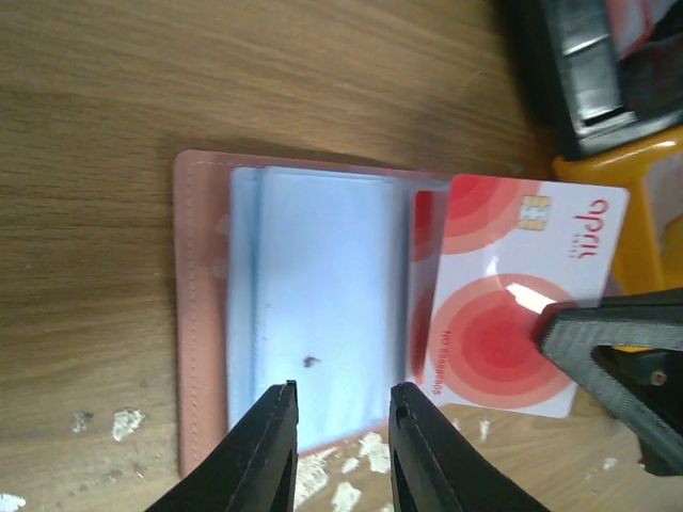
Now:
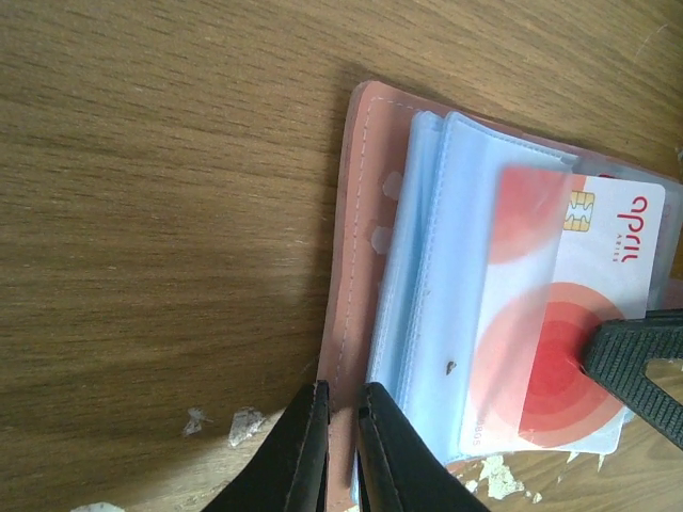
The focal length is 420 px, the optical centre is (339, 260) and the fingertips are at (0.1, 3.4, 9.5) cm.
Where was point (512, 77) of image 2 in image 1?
[338, 127]
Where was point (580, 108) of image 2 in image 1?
[408, 144]
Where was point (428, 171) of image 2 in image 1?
[252, 213]
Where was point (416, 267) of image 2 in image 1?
[254, 287]
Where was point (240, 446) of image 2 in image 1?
[124, 440]
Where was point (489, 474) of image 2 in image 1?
[368, 451]
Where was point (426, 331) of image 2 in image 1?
[272, 335]
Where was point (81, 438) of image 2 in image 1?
out of view
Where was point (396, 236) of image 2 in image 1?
[230, 265]
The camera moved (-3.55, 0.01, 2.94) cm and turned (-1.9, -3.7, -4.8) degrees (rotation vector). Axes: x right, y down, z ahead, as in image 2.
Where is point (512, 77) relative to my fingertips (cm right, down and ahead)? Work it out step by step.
Match in image 1: (338, 127)
Lens distortion: small
With the camera's turn undone = (338, 127) rotated by (1.9, 3.7, 4.8) degrees = (377, 113)
Parallax in x = 377 - 512 = -135 px
Pixels from centre = 377 - 339 = 38 px
Depth = (focal length * move right - pixels from centre * move ahead) / parallax = (420 * (-3.55) - 38 * 2.94) / (-135) = (-1491 - 111.72) / (-135) = -1602.72 / (-135) = 11.9 cm
Right of the camera: about 5.0 cm
Down from the camera: about -5.3 cm
Offset = (right, down, depth) - fingertips = (5.0, -5.3, 11.9) - (0.1, 3.4, 9.5) = (4.9, -8.7, 2.4) cm
Would the fingertips close on that exact spot? no
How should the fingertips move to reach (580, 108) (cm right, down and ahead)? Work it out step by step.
Match in image 1: (408, 144)
Lens distortion: small
With the camera's turn undone = (408, 144) rotated by (1.9, 3.7, 4.8) degrees = (447, 135)
Parallax in x = 447 - 580 = -133 px
Pixels from centre = 447 - 339 = 108 px
Depth = (focal length * move right - pixels from centre * move ahead) / parallax = (420 * (-3.55) - 108 * 2.94) / (-133) = (-1491 - 317.52) / (-133) = -1808.52 / (-133) = 13.6 cm
Right of the camera = (x - centre x) * depth / focal length = (580 - 339) * 13.6 / 420 = 7.8 cm
Down from the camera = (y - centre y) * depth / focal length = (108 - 260) * 13.6 / 420 = -4.9 cm
Offset = (right, down, depth) - fingertips = (7.8, -4.9, 13.6) - (0.1, 3.4, 9.5) = (7.7, -8.3, 4.1) cm
Would the fingertips close on that exact spot? no
